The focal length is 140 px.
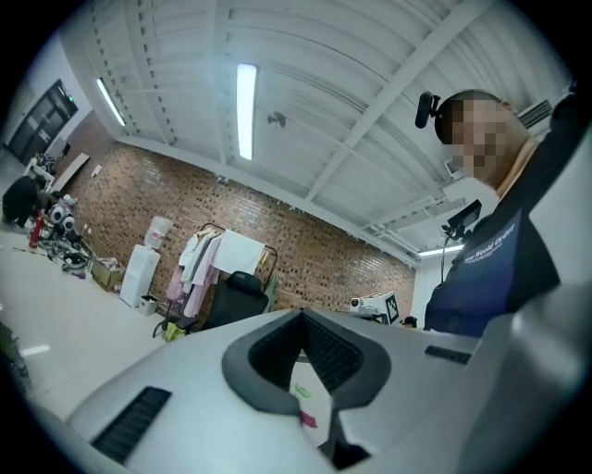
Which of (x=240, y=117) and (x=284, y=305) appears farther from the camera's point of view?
(x=284, y=305)

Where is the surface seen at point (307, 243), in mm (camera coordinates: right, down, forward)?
(136, 82, 2397)

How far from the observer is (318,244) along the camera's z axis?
8.045 feet

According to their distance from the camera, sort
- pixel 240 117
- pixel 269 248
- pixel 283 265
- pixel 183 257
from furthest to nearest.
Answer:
pixel 283 265, pixel 269 248, pixel 183 257, pixel 240 117

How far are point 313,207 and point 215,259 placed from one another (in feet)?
6.05

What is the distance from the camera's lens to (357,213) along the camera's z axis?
2.75 metres

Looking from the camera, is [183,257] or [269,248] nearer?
[183,257]

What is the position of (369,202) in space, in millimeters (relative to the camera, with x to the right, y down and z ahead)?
(1252, -647, 2322)

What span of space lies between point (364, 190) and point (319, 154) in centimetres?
93.7

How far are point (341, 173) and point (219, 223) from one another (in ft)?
6.70

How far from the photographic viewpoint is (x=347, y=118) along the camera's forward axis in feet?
3.99

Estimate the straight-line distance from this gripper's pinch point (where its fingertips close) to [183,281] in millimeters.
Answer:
1677

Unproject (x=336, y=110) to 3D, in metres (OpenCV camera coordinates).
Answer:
(0.395, -1.384, 1.180)

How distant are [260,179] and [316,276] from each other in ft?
6.60

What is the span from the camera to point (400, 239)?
2549 millimetres

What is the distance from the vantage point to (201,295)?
138.7 centimetres

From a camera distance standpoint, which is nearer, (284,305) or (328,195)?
(284,305)

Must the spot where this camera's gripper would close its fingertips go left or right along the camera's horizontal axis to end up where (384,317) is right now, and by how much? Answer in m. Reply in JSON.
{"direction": "right", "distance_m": 0.165}

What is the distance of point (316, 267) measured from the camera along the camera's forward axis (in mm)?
2346

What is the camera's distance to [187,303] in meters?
1.24

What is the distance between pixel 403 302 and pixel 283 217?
344.8 cm

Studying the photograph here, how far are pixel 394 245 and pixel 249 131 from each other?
3569mm

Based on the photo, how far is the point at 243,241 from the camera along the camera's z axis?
1.69 m

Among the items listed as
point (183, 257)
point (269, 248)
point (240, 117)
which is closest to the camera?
point (240, 117)

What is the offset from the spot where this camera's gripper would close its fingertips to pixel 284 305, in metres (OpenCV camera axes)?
(-0.244, 0.998, 1.932)

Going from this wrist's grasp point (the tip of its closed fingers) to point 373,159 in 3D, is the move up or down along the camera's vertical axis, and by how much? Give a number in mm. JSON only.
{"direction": "up", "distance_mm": 1075}

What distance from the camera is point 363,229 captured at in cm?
274.9
